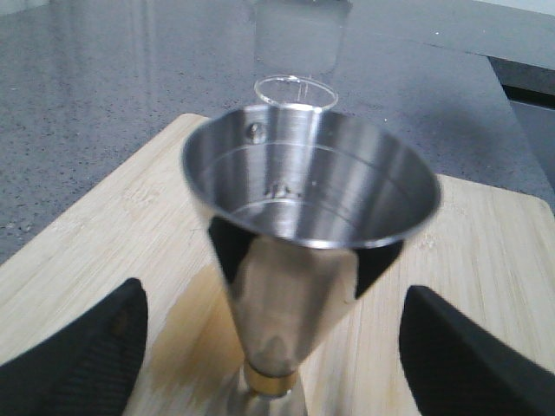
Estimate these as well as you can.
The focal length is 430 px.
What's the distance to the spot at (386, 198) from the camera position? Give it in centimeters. 9.5 cm.
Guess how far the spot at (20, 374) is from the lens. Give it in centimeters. 6.7 cm.
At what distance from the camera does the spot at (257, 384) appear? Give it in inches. 4.2 in.
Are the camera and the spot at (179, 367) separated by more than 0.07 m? Yes.
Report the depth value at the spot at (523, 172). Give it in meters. 0.374 m.
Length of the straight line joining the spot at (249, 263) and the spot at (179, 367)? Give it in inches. 4.6 in.
